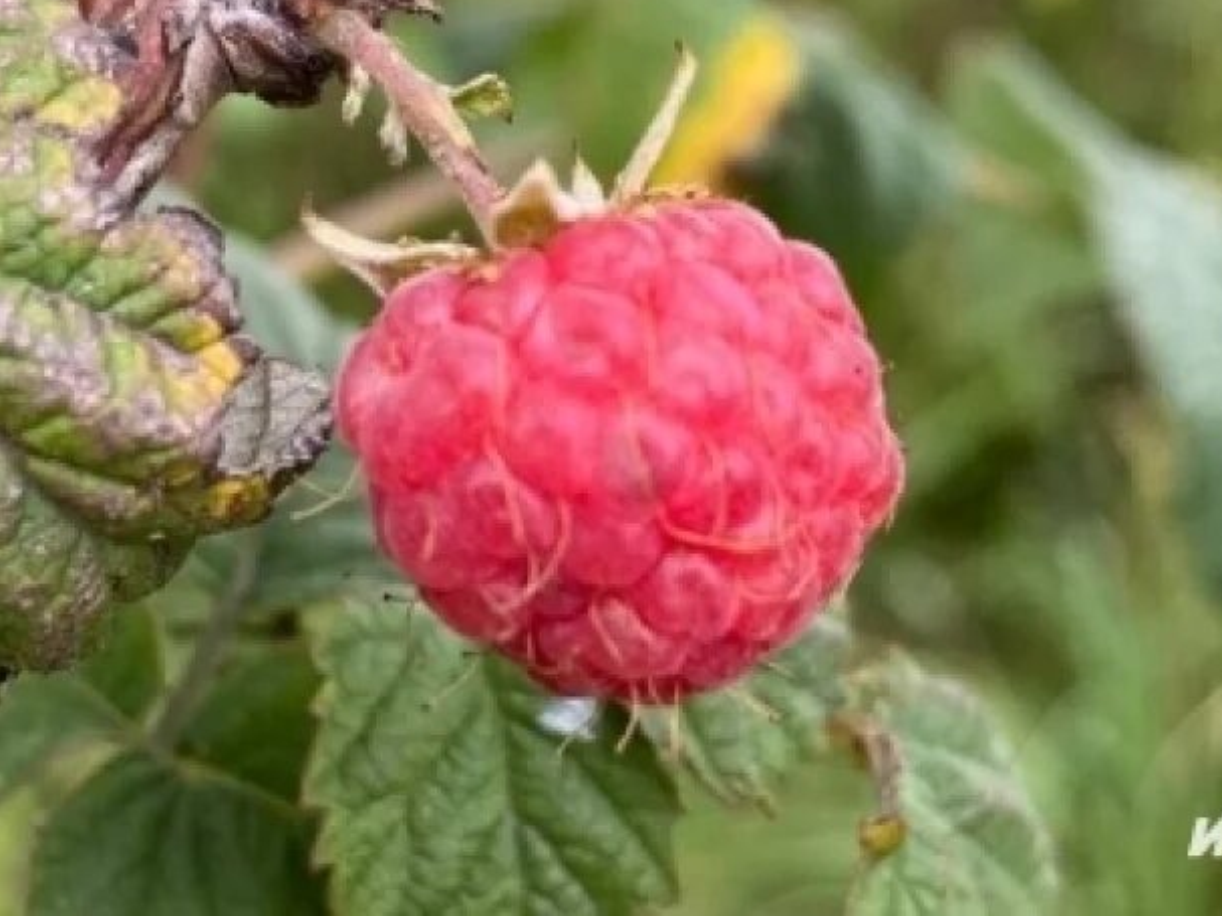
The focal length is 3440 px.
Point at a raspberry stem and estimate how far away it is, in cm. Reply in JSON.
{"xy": [417, 107], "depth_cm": 12.7}
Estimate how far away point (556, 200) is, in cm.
13.1
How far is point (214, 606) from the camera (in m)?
0.166
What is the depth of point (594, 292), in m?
0.128
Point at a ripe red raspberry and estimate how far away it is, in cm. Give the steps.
Position in the image: (627, 445)
Opposite edges: (357, 449), (892, 435)
Span in pixels = √((892 - 357)² + (449 - 435)²) = 535 px
Physical span ≈ 2.0 cm
Distance = focal length × physical span / span in pixels = 3440 × 2.0 / 535 = 12.9 cm
